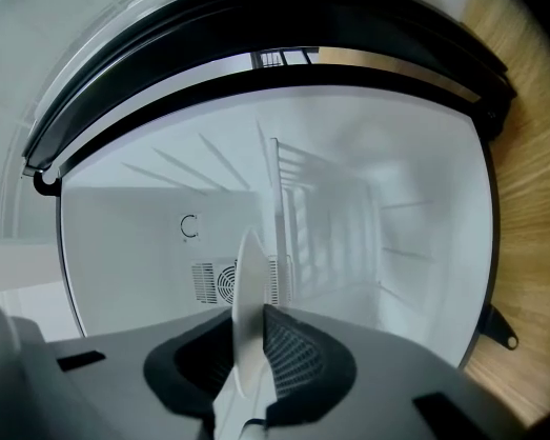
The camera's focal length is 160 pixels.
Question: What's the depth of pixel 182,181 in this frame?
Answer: 17.3 cm

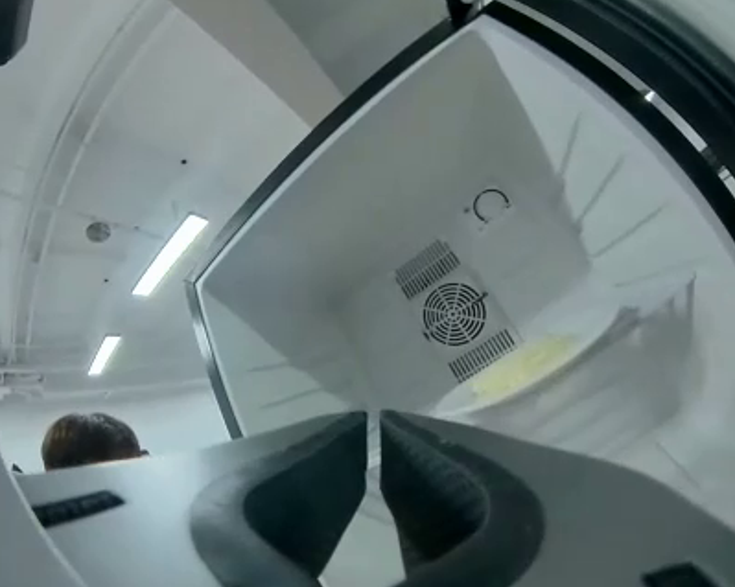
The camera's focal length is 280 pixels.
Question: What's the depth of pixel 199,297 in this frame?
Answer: 27.5 cm

